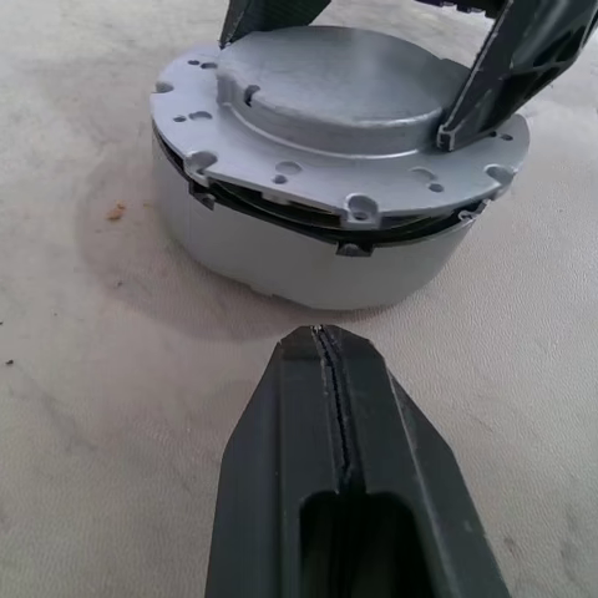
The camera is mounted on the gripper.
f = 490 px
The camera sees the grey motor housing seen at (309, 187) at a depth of 10.4 cm.
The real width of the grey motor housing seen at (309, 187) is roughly 8.9 cm.
